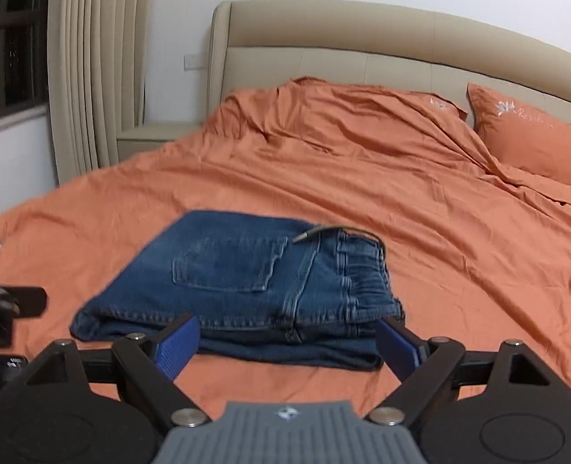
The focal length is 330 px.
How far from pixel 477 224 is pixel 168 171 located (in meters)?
0.653

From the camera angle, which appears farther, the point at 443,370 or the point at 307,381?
the point at 307,381

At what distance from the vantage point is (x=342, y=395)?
264mm

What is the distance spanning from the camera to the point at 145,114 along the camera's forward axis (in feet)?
5.566

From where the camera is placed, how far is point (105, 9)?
1.099 m

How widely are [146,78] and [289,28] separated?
86.9 centimetres

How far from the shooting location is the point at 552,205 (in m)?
0.685

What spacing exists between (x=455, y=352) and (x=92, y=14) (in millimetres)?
1635

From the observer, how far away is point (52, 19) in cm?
90.1

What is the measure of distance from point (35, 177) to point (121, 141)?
1.465 feet

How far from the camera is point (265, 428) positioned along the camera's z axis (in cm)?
5.2

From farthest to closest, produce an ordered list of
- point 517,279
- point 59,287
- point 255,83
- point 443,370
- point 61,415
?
point 255,83
point 517,279
point 59,287
point 443,370
point 61,415

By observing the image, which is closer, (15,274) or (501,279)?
(15,274)

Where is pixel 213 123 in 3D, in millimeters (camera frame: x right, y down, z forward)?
(-265, -398, 1161)

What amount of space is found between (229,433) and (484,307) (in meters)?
0.440

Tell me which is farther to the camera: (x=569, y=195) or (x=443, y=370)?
(x=569, y=195)

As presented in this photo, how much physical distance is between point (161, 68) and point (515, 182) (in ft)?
5.607

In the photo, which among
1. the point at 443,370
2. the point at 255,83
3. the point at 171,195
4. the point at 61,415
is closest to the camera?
the point at 61,415

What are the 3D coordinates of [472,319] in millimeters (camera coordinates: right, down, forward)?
(235, 109, 364)

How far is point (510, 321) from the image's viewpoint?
35.9cm

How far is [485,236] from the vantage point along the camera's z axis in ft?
1.783

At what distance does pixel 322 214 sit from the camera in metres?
0.567

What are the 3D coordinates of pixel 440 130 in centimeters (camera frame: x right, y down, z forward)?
(47.9, -31.8, 93.0)
